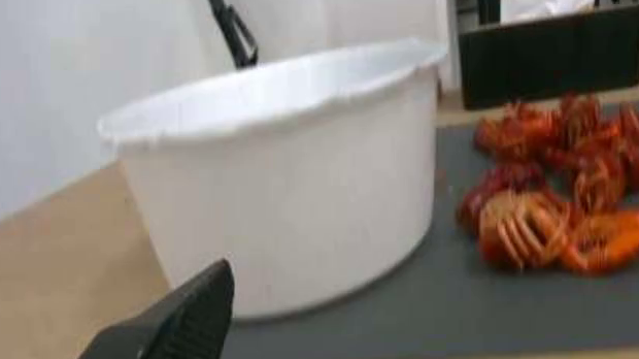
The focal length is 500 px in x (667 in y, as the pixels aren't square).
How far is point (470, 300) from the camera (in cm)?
28.2
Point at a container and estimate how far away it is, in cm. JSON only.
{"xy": [289, 170], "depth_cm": 25.9}
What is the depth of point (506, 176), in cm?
35.0
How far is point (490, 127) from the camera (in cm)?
48.0
